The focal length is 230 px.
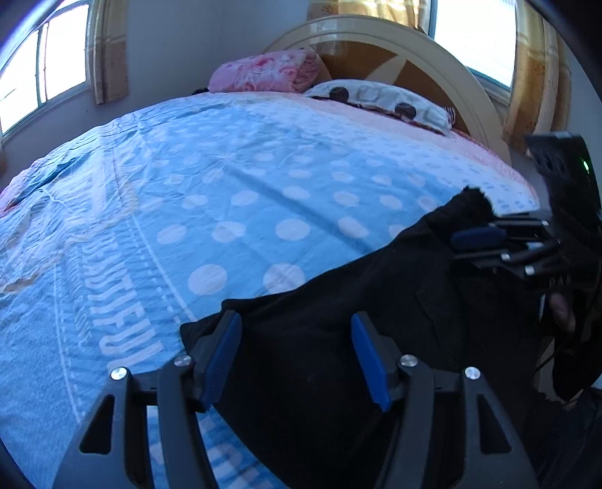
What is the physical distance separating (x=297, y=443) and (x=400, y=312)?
0.098 m

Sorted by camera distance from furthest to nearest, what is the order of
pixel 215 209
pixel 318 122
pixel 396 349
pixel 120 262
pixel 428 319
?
pixel 318 122, pixel 215 209, pixel 120 262, pixel 428 319, pixel 396 349

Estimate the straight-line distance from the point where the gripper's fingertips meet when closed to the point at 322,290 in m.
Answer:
0.024

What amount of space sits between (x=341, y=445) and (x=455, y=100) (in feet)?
3.911

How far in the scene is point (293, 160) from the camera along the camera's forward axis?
309mm

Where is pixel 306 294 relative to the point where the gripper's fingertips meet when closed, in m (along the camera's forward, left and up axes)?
(0.005, -0.007, 0.012)

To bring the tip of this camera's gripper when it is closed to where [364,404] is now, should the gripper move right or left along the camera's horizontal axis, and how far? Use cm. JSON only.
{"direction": "right", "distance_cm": 3.6}

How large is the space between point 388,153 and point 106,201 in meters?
0.465

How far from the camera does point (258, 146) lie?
0.339m

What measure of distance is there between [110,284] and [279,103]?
0.720m

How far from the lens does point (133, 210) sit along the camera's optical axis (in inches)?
8.65

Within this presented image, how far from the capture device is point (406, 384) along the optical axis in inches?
2.38

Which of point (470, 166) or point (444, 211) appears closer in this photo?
point (444, 211)

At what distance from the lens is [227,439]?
94 millimetres

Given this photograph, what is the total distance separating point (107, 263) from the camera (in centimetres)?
16.4

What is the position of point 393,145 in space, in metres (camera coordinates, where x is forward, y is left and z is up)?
(0.411, -0.209, 0.236)

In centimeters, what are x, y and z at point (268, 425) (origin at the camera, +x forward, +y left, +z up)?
(9.2, 1.3, -8.5)

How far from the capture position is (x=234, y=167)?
0.287 m

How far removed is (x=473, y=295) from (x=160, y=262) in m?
0.262

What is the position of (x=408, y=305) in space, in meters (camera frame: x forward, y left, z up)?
(0.134, -0.074, -0.032)

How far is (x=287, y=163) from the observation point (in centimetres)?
30.2

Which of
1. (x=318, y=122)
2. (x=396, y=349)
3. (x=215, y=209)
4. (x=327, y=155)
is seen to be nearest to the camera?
(x=396, y=349)

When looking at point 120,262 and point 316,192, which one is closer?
point 120,262

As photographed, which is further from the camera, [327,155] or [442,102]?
[442,102]

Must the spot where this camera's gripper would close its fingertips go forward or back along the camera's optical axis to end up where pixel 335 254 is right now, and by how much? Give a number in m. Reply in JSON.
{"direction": "forward", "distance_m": 0.060}

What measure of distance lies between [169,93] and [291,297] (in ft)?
7.206

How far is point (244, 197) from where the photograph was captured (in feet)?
0.789
